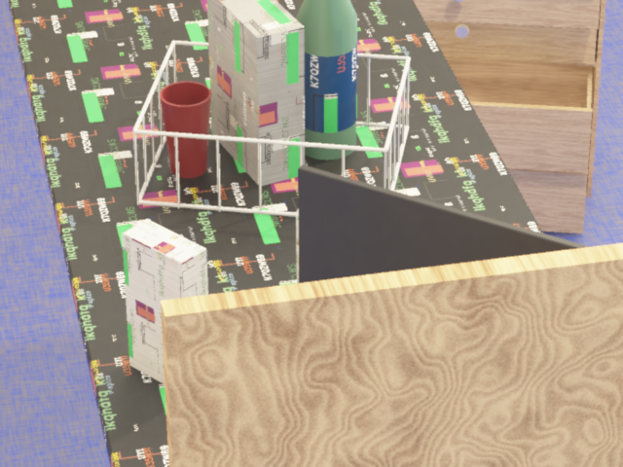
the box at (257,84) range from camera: 8.9 ft
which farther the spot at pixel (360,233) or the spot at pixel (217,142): the spot at pixel (217,142)
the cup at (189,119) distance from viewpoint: 9.1 ft
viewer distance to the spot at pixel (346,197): 6.5 ft
